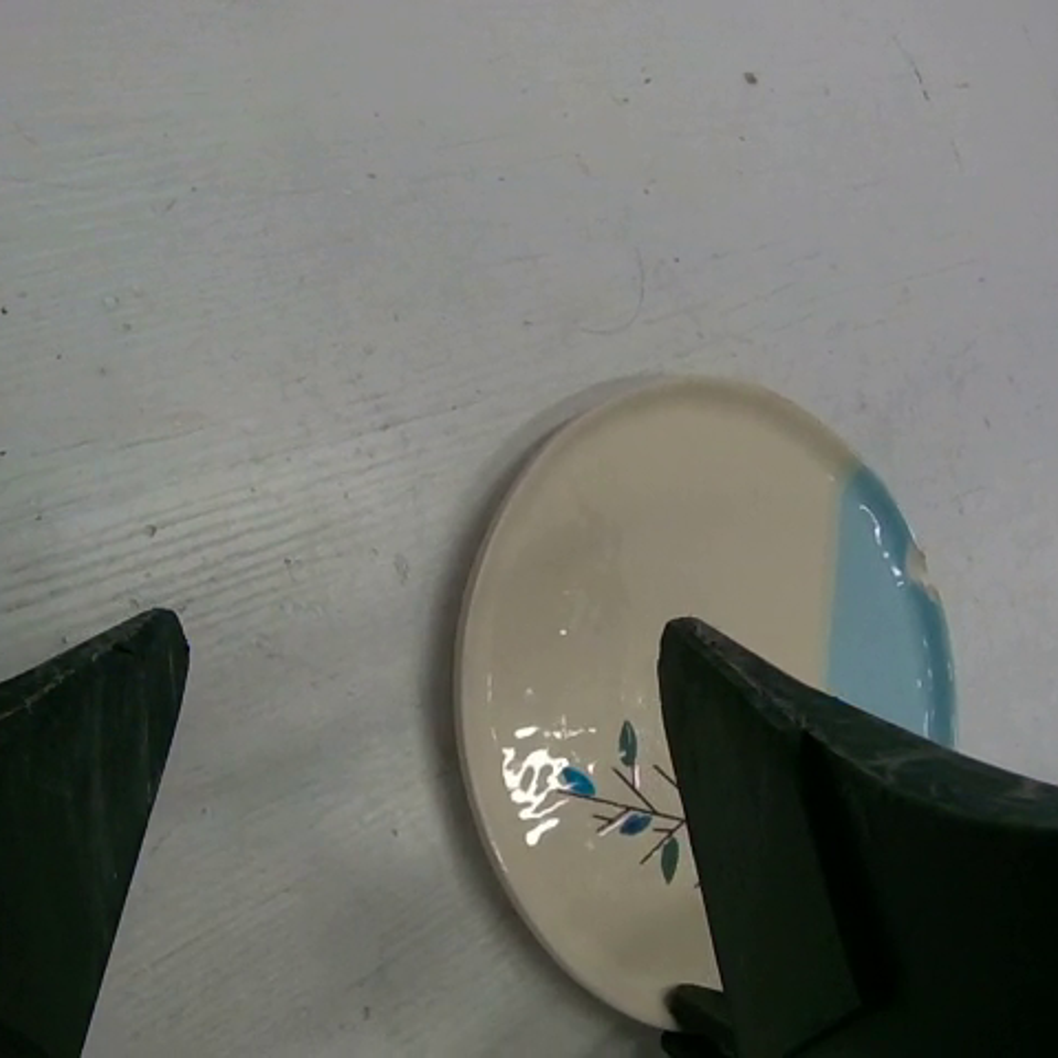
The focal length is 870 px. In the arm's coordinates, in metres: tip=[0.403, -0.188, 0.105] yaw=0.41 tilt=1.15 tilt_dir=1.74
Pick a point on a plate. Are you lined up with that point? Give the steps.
Plate: pixel (697, 497)
Spot straight below the gripper: (272, 662)
Offset right in the image ≈ 0.146 m
Offset up in the image ≈ 0.061 m
Image right, in the arm's axes = (cos(yaw), sin(yaw)) = (cos(0.41), sin(0.41)) = (0.917, 0.399)
Image up, in the arm's axes = (-sin(yaw), cos(yaw)) = (-0.399, 0.917)
Move = offset right · image right + offset up · image up = 0.146 · (0.917, 0.399) + 0.061 · (-0.399, 0.917) = (0.110, 0.114) m
Goal = tip + move = (0.403, -0.188) + (0.110, 0.114) = (0.513, -0.074) m
Distance to move = √(0.110² + 0.114²) = 0.158 m
Lined up (within 0.02 m)? 0.158 ≥ 0.02, so no
